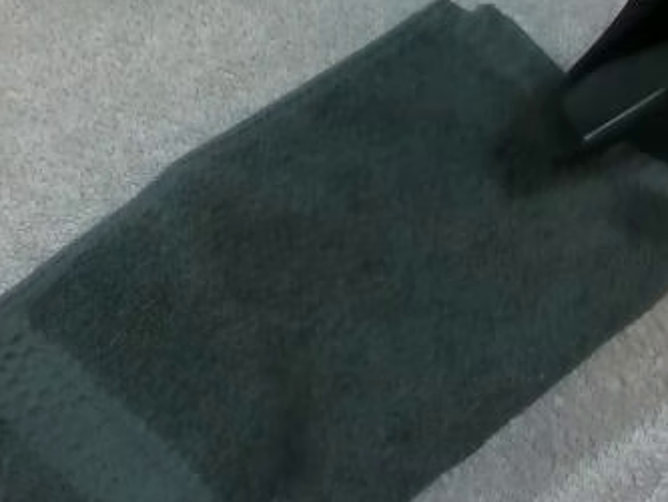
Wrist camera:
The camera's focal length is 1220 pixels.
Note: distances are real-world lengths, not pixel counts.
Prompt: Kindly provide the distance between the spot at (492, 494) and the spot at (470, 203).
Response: roughly 11.1 cm

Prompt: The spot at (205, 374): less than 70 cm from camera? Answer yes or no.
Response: yes

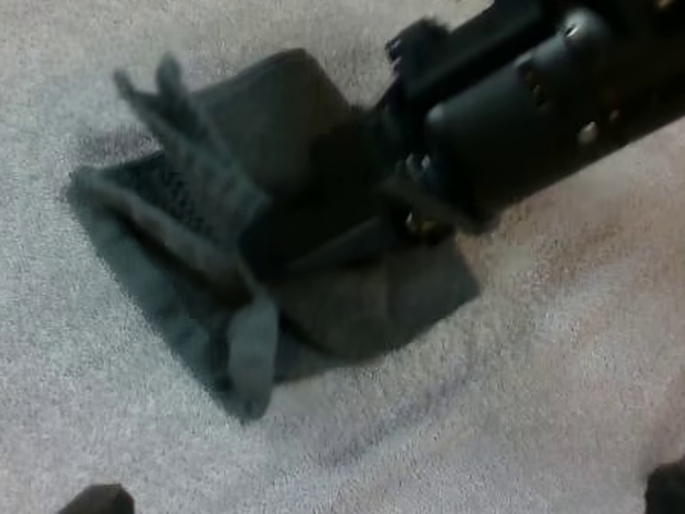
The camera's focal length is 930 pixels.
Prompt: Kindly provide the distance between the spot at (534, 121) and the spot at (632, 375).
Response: roughly 23.1 cm

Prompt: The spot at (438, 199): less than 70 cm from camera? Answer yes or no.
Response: yes

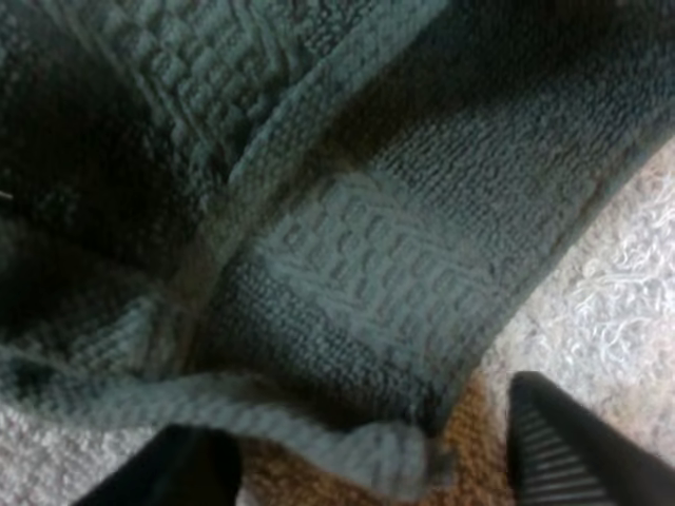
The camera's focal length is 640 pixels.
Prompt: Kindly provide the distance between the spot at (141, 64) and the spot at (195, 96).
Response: roughly 1.0 cm

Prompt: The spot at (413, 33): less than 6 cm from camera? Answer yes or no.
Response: no

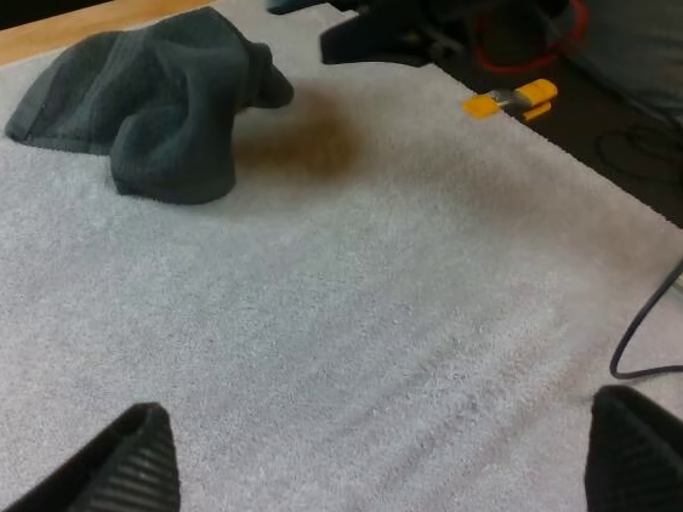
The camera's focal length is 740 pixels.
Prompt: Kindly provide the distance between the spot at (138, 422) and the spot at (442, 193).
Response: roughly 56.8 cm

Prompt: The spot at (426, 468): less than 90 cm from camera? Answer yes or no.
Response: yes

